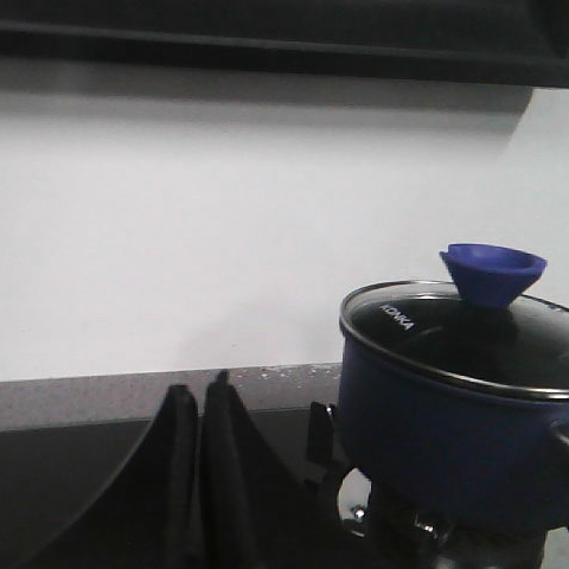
Q1. Suppose two grippers wait at opposite side edges of the image. Which one, right or left, has the longer reach to the pot seen at (458, 417)?
A1. left

Q2. From the wrist camera's view, which side of the blue knob faces away from the gripper: left or right?
A2. right

Q3. Counting pixel columns from the left edge, does the blue knob come before the middle column?
A3. no

Q4. Going by the picture, should the pot seen at (458, 417) be shifted right or left to make it less off-centre?
A4. left

